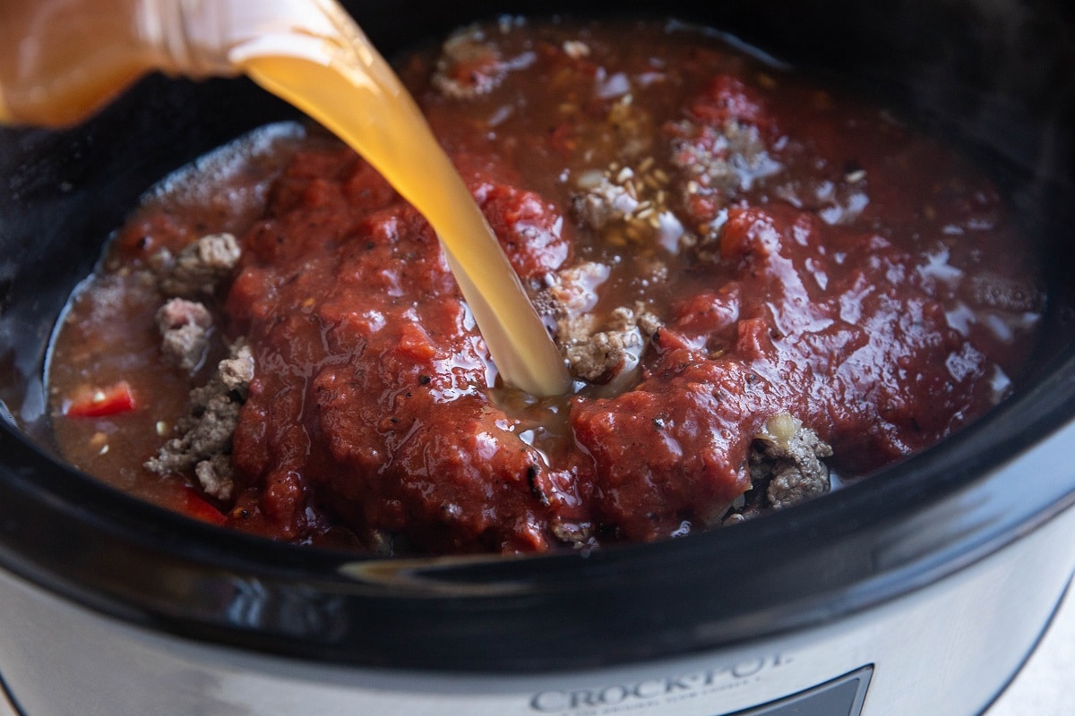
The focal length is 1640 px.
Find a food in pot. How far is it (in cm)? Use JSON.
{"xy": [636, 267], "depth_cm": 42.0}
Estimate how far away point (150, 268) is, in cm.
44.7
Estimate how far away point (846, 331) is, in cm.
39.8
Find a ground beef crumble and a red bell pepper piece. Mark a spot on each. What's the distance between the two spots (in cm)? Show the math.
Ground beef crumble: pixel (210, 425), depth ≈ 39.8 cm
Red bell pepper piece: pixel (102, 402), depth ≈ 41.7 cm
Offset in the image plane ≈ 3.2 cm
Depth offset = 41.7 - 39.8 = 1.9 cm
Total distance = √(offset in the image plane² + depth offset²) = √(3.2² + 1.9²) = 3.7 cm
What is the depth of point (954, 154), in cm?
46.8
